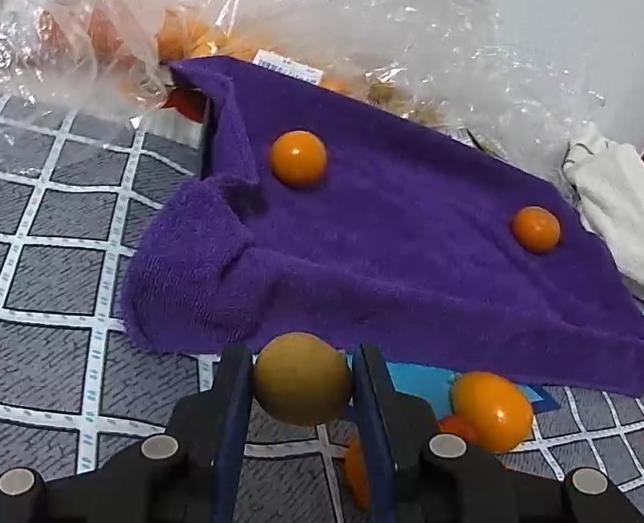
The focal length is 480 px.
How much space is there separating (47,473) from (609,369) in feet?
0.988

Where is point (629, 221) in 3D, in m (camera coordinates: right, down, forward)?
(0.314, -0.036, 0.412)

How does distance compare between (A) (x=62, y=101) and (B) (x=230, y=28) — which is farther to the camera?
(B) (x=230, y=28)

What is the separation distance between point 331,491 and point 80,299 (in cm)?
11.5

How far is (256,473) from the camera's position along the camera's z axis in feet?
0.484

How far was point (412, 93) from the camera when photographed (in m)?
0.420

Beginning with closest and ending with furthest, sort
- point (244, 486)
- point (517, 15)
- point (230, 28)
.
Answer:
point (244, 486) < point (230, 28) < point (517, 15)

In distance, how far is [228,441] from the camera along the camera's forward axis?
0.083 meters

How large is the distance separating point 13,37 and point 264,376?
25.7 centimetres

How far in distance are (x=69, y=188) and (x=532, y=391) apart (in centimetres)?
26.2

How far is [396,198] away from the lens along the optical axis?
327mm

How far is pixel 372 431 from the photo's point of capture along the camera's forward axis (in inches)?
3.55

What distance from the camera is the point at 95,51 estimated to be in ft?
0.834

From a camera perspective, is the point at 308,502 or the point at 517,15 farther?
the point at 517,15

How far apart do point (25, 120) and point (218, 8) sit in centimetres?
20.7

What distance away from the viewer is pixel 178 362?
6.54 inches

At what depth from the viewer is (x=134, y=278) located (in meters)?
0.146

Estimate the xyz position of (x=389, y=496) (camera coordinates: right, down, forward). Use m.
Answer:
(0.012, 0.040, 0.074)

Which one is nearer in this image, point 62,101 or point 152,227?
point 152,227

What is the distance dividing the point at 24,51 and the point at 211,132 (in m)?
0.133

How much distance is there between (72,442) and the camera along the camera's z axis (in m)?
0.125

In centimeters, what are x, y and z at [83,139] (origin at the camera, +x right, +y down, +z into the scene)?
(-12.8, -6.5, 22.7)

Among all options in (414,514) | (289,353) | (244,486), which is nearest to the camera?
(414,514)
